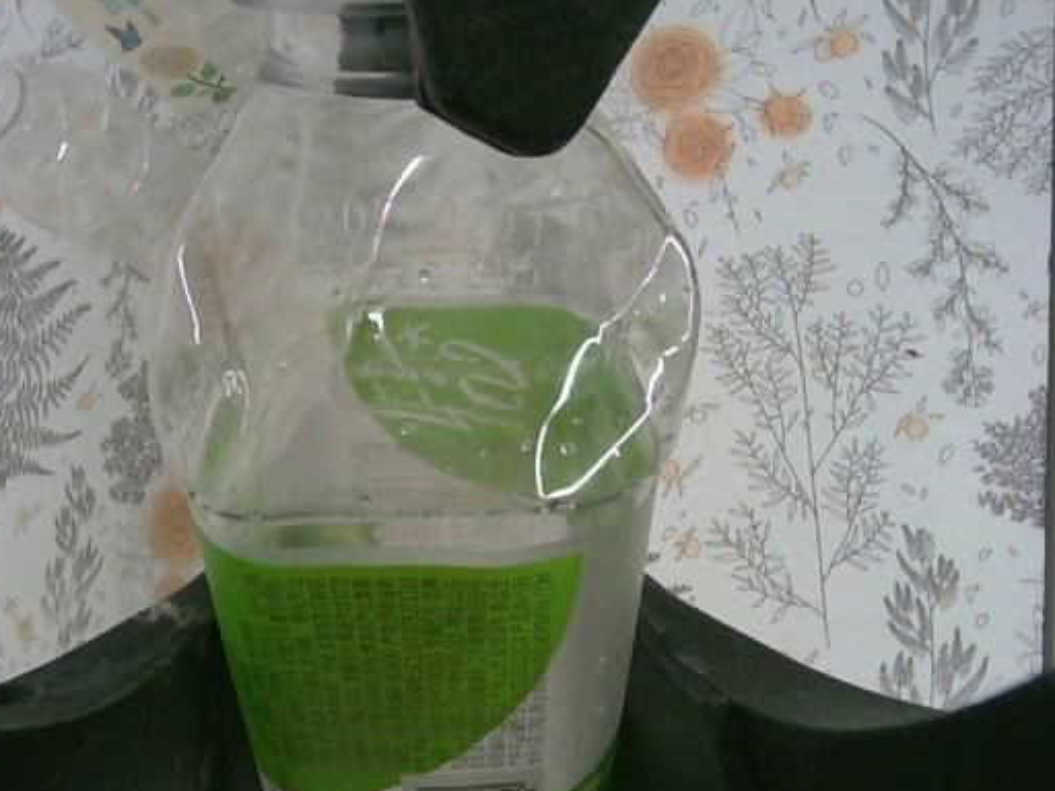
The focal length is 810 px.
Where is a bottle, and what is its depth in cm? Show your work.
Position in the image: (66, 153)
Endpoints: (18, 211), (85, 72)
Apparent size = √((85 - 18)² + (211 - 72)²) = 154 px
Physical size ≈ 6.3 cm
Distance from the camera = focal length · physical size / apparent size = 810 · 6.3 / 154 = 33.1 cm
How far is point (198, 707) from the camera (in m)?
0.088
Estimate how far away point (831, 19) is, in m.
0.351
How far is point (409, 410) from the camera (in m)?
0.075
